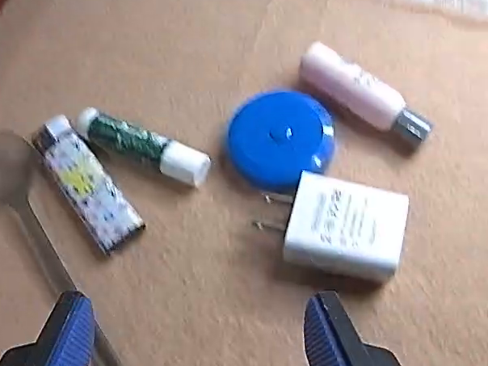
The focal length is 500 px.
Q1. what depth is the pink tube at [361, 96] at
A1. 22.7 cm or so.

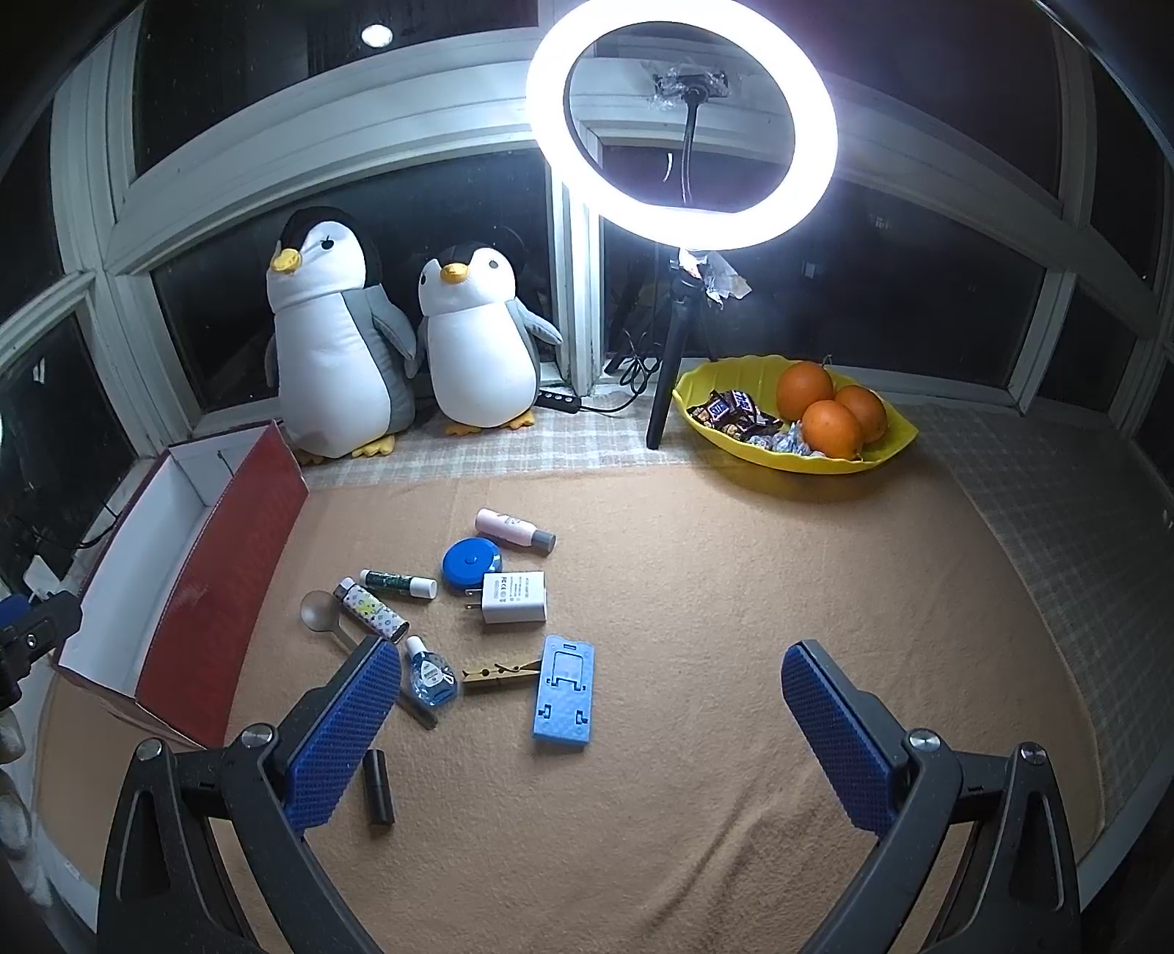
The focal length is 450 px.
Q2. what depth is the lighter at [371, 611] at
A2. 33.2 cm or so.

